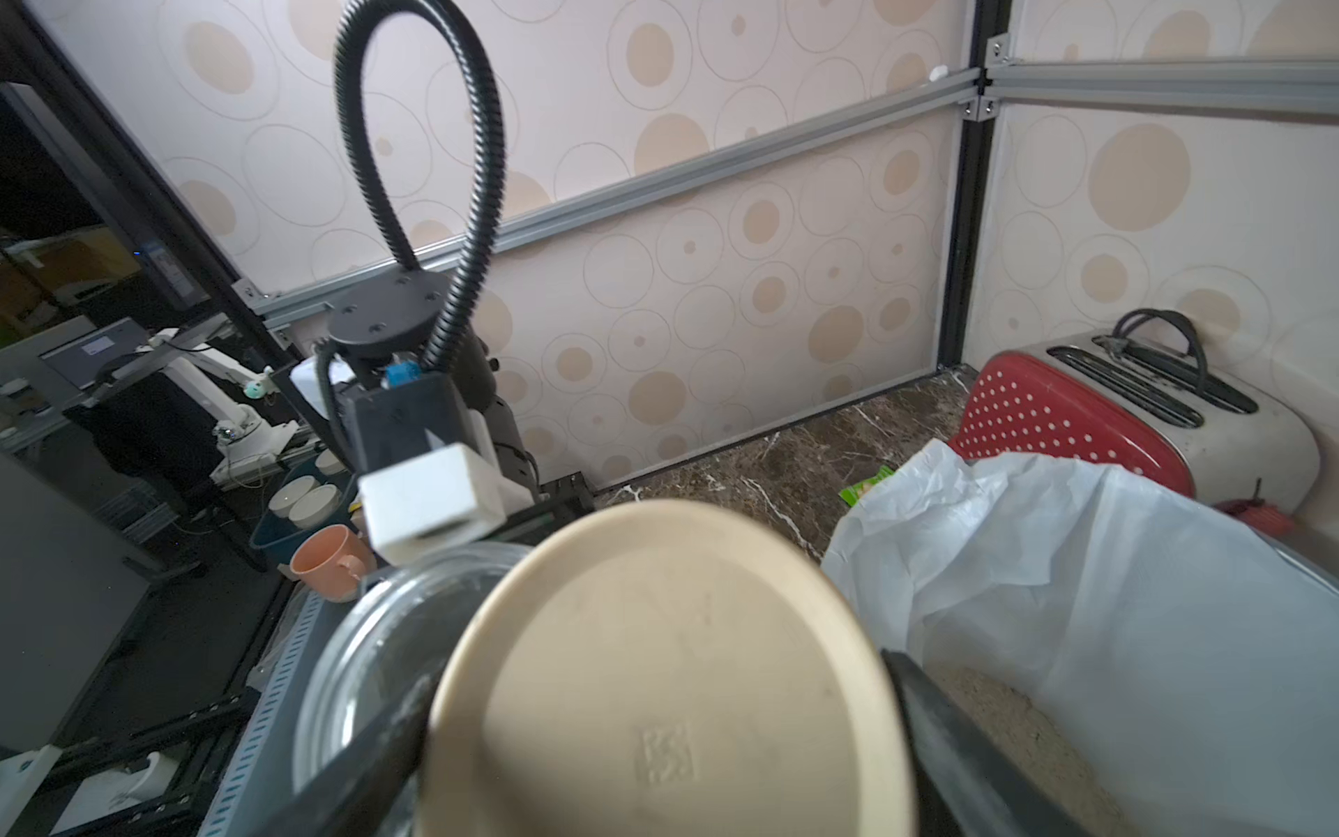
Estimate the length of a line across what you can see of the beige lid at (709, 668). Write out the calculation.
Physical size ~ 6.9 cm
Edge pixels: (447, 668), (883, 668)
Size in the image = 883 - 447 = 436 px
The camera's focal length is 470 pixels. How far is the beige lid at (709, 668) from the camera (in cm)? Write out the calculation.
Depth = focal length * physical size / size in the image = 470 * 6.9 / 436 = 7.4 cm
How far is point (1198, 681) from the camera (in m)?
0.295
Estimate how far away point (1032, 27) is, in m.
0.575
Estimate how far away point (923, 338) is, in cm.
88.1
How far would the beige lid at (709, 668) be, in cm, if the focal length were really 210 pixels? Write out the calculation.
Depth = focal length * physical size / size in the image = 210 * 6.9 / 436 = 3.3 cm
